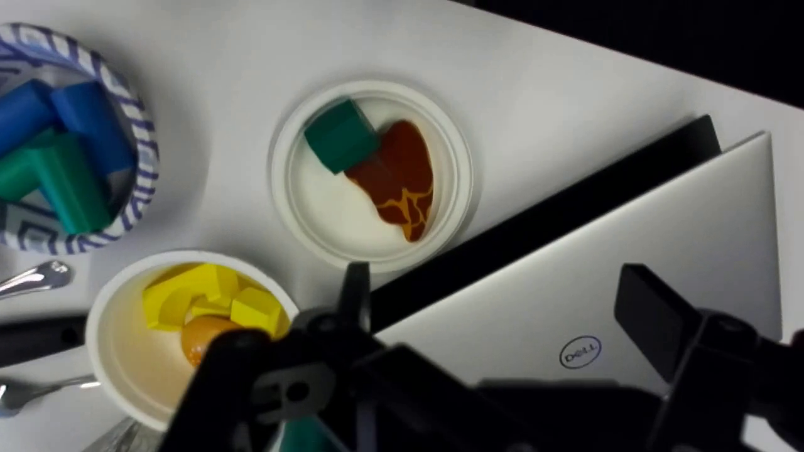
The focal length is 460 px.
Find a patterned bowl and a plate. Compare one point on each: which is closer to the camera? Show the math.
Patterned bowl: at (147, 164), depth: about 30.7 cm
Plate: at (320, 214), depth: about 36.2 cm
Comparison: 30.7 < 36.2
Closer: patterned bowl
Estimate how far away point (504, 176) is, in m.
0.369
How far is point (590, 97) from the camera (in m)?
0.355
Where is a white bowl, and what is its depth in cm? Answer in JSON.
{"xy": [103, 339], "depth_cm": 32.4}
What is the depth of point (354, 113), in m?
0.312
